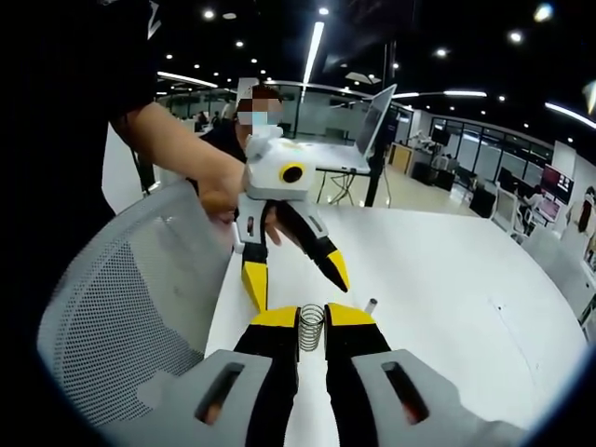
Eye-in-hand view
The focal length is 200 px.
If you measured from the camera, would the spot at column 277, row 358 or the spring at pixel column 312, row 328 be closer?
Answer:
the spot at column 277, row 358
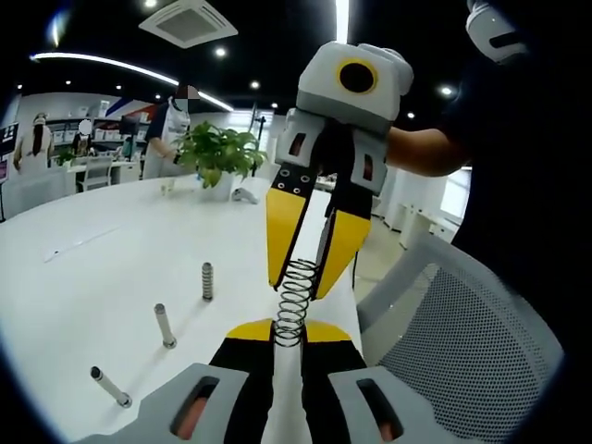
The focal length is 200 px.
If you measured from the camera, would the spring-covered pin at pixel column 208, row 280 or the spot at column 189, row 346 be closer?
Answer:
the spot at column 189, row 346
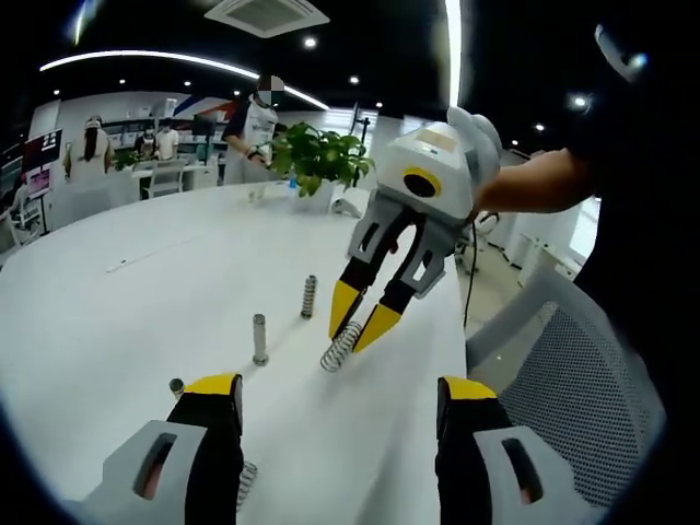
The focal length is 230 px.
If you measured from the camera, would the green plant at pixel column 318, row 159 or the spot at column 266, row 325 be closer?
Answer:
the spot at column 266, row 325
